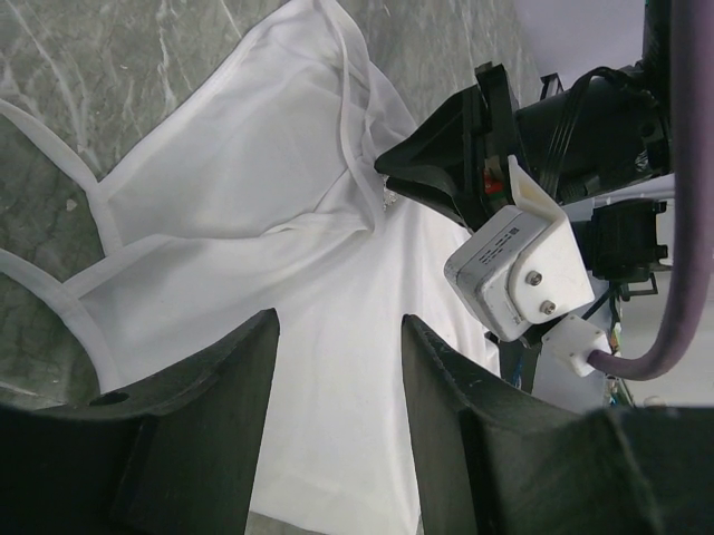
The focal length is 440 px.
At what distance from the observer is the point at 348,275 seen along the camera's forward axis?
0.975ft

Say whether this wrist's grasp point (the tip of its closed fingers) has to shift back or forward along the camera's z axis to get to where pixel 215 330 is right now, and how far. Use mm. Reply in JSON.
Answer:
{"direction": "forward", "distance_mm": 70}

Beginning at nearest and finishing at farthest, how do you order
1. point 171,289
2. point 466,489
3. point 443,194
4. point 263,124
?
point 466,489 < point 171,289 < point 263,124 < point 443,194

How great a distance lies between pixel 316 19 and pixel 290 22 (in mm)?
25

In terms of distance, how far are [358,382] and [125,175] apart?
194mm

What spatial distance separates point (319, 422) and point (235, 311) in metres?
0.095

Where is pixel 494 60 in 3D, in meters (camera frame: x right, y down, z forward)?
(0.159, -0.240, 0.496)

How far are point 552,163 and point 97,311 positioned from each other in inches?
8.35

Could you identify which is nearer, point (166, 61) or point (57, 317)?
point (57, 317)

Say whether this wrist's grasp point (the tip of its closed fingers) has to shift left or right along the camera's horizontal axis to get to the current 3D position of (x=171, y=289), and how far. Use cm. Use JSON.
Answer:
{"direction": "left", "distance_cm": 7.9}

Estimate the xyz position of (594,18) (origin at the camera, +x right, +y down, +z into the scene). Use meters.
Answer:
(0.321, -0.340, 0.582)

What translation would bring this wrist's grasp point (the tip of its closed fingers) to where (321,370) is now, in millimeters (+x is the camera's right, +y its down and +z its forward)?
(-15, 46, 126)

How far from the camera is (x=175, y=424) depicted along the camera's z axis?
68 millimetres

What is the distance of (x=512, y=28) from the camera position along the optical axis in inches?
21.36

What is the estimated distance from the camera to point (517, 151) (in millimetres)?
199

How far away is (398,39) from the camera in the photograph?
1.151 feet

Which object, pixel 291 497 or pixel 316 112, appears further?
pixel 316 112

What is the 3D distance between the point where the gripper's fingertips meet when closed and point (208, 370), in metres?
0.063

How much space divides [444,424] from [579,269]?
11.8cm

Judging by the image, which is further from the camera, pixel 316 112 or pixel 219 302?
pixel 316 112

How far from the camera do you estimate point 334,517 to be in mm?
280

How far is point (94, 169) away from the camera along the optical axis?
0.181m

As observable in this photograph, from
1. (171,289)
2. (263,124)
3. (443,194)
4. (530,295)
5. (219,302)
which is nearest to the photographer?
(530,295)

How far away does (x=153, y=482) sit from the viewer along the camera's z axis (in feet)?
0.203

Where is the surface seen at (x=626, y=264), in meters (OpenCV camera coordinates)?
(0.291, -0.006, 0.465)

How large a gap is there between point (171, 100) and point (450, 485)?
20.6 centimetres

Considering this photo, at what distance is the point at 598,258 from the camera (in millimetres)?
489
